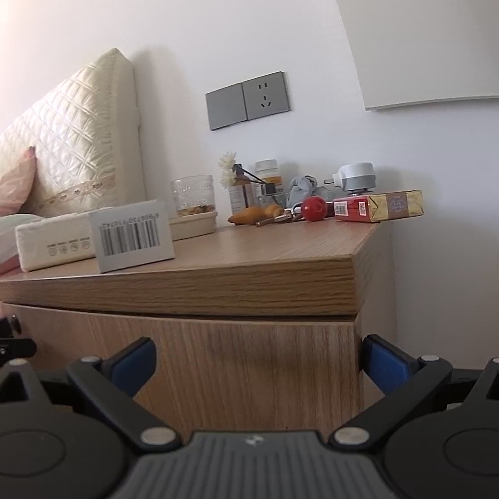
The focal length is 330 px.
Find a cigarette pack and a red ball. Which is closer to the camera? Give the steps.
Cigarette pack: at (377, 206), depth ≈ 24.0 cm
Red ball: at (314, 208), depth ≈ 36.4 cm
Comparison: 24.0 < 36.4
Closer: cigarette pack
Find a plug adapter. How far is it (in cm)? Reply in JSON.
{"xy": [355, 176], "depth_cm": 49.0}
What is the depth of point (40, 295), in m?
0.242
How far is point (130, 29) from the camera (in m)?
0.668
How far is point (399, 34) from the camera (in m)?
0.435
